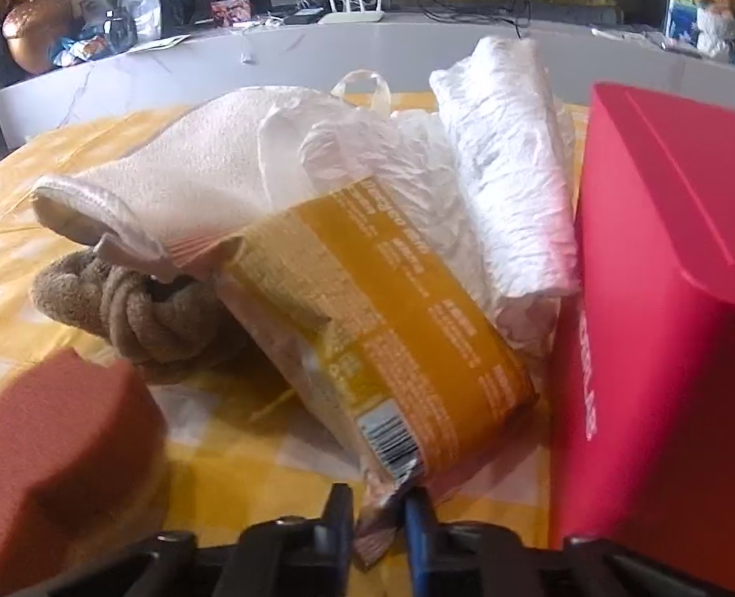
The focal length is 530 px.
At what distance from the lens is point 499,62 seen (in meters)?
0.202

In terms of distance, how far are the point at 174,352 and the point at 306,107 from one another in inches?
4.35

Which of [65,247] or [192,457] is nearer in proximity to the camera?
[192,457]

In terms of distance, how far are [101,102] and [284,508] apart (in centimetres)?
214.1

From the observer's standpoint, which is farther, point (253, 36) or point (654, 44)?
point (253, 36)

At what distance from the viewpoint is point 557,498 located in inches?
6.05

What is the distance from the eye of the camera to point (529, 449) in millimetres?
183

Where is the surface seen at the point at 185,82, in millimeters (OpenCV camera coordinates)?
(-644, -785, 1746)

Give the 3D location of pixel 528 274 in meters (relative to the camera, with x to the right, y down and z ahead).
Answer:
(0.049, -0.008, 0.160)

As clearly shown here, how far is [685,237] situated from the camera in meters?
0.078

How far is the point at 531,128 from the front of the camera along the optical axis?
18.4 cm

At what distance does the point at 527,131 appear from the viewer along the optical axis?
185mm

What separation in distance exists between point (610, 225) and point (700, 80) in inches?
66.58

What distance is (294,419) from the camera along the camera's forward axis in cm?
20.2

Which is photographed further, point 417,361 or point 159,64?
point 159,64

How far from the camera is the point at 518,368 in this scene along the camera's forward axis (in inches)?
6.71

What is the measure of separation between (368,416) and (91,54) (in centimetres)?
220.3

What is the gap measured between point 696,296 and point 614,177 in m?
0.057

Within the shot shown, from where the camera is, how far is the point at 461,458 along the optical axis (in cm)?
15.8

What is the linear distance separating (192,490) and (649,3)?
1.960m

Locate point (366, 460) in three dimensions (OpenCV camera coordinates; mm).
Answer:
(0, 48, 156)

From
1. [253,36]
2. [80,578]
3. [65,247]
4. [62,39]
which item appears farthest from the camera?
[62,39]

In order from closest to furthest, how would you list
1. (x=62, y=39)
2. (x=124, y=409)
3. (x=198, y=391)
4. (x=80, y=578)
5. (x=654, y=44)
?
(x=80, y=578)
(x=124, y=409)
(x=198, y=391)
(x=654, y=44)
(x=62, y=39)
